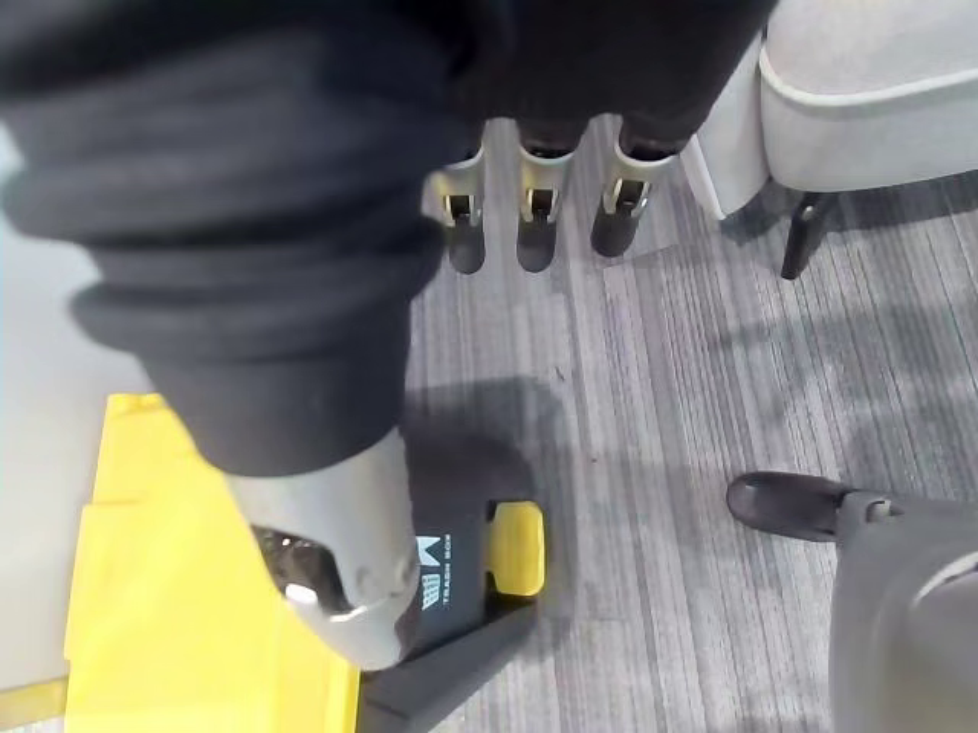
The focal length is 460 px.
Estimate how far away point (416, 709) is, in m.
0.37
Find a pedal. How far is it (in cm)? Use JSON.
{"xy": [521, 548], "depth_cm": 61.6}
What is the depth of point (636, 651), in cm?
56.6
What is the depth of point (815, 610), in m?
0.49
